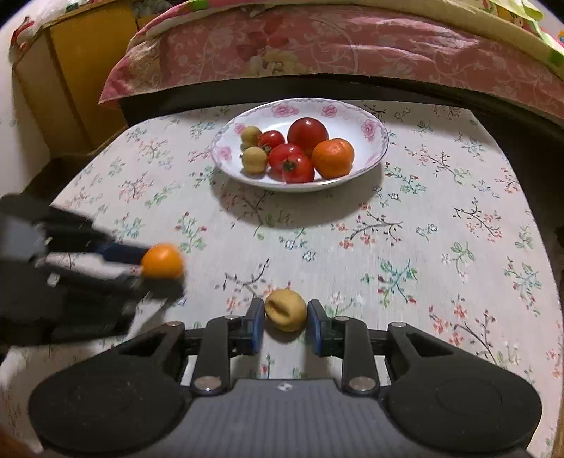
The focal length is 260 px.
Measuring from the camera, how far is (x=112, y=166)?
0.33m

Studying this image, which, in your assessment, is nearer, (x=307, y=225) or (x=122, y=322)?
(x=122, y=322)

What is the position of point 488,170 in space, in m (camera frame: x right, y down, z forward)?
(0.247, -0.092, 0.238)

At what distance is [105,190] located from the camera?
0.29m

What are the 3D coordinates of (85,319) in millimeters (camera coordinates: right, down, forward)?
(-94, 35, 94)

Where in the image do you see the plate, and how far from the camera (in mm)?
(377,148), 235 mm

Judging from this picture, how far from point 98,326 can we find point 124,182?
26.1 cm

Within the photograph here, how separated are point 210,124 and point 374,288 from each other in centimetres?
33.3

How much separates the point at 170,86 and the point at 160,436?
0.49 meters

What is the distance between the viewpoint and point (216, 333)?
0.09m

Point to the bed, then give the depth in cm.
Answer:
(317, 46), 27.6 cm

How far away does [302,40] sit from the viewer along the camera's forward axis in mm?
279

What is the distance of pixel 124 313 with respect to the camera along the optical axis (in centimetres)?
12.1

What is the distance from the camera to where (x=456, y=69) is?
229 millimetres

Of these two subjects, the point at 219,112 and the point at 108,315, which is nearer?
the point at 108,315

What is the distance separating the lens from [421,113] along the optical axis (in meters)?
0.29

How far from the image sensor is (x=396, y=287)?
175mm

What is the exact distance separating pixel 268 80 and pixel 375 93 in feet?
0.51

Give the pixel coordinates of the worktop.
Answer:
[440, 246]

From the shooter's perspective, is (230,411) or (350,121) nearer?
(230,411)

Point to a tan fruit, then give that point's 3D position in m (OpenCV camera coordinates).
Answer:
[285, 309], at (0.000, 0.035, 0.143)
